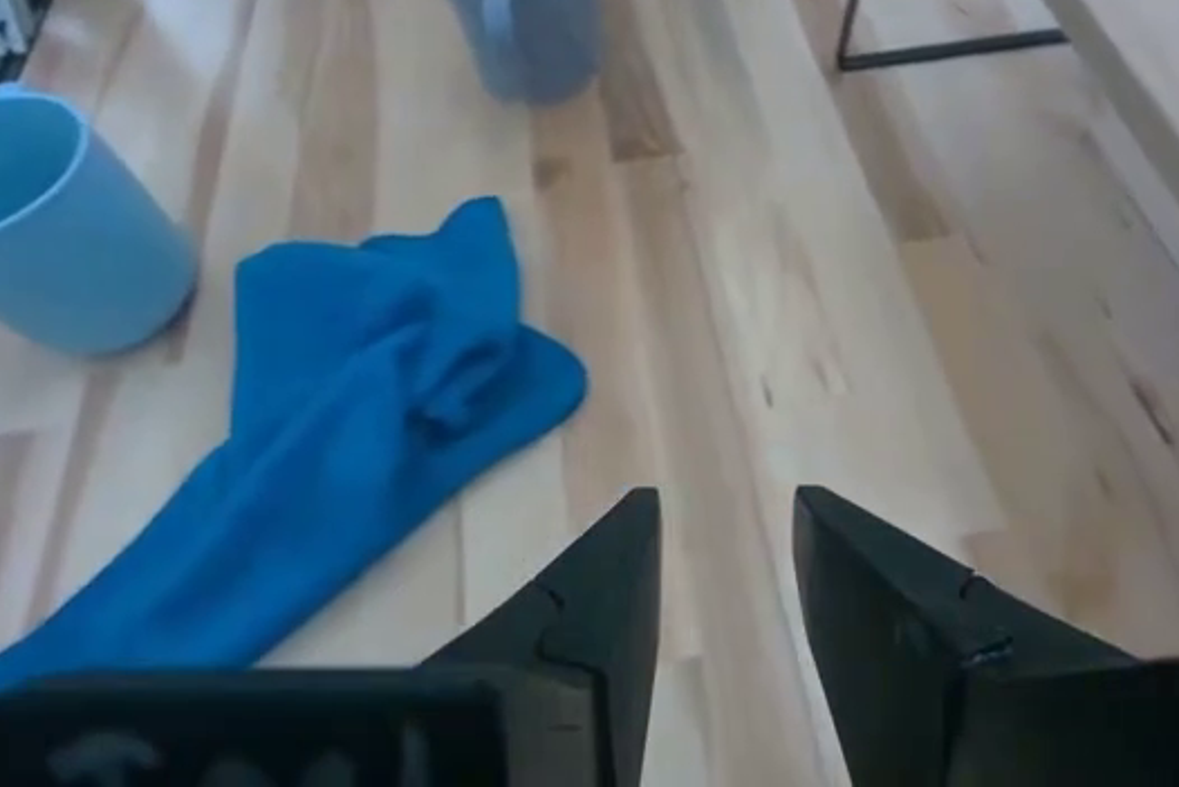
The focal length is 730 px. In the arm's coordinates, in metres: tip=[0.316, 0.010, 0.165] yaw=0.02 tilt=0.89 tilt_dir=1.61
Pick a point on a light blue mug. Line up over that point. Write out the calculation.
Light blue mug: at (63, 250)
Spot straight below the gripper: (698, 691)
Offset right in the picture ≈ -0.257 m
Offset up in the picture ≈ 0.158 m
Picture right, in the arm's axes = (cos(yaw), sin(yaw)) = (cos(0.02), sin(0.02)) = (1.000, 0.020)
Picture up, in the arm's axes = (-sin(yaw), cos(yaw)) = (-0.020, 1.000)
Move = offset right × picture right + offset up × picture up = -0.257 × (1.000, 0.020) + 0.158 × (-0.020, 1.000) = (-0.260, 0.153) m
Goal = tip + move = (0.316, 0.010) + (-0.260, 0.153) = (0.056, 0.163) m
Length of the move = √((-0.260)² + 0.153²) = 0.302 m
Lined up before moving (within 0.02 m)? 0.302 ≥ 0.02, so no
